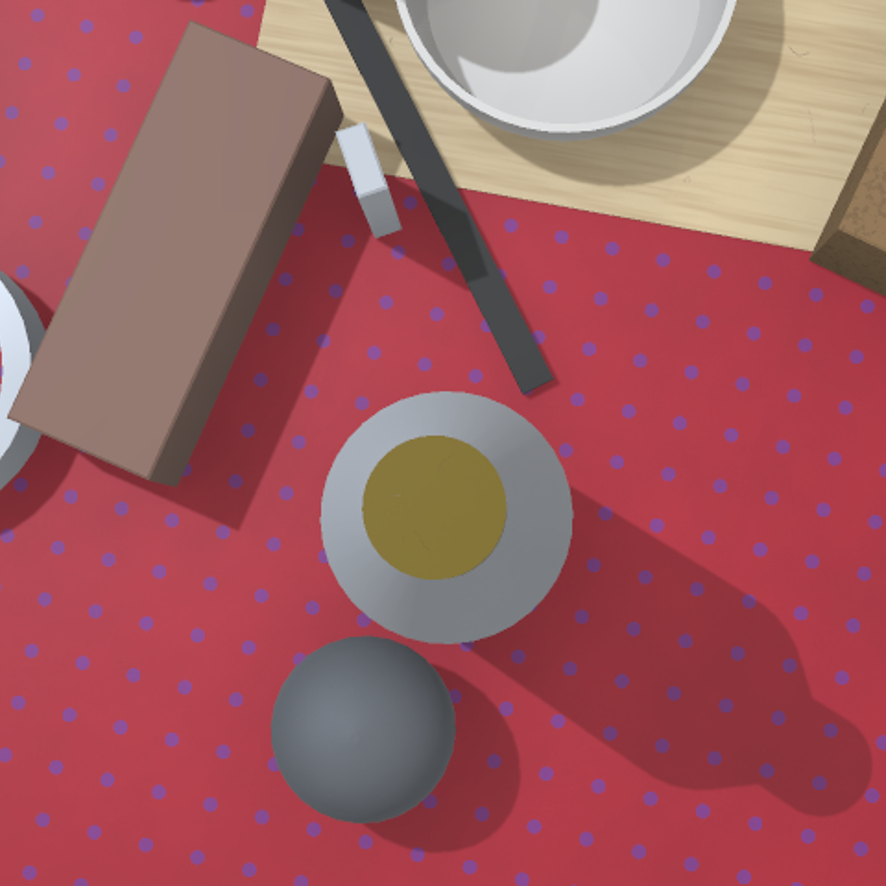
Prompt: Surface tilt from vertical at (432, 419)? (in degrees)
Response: roughly 26°

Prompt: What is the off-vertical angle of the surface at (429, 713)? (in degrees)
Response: roughly 37°

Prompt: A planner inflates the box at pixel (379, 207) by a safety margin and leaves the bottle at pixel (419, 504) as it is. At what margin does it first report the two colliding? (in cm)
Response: roughly 7 cm

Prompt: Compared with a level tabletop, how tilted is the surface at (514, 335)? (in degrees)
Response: roughly 0°

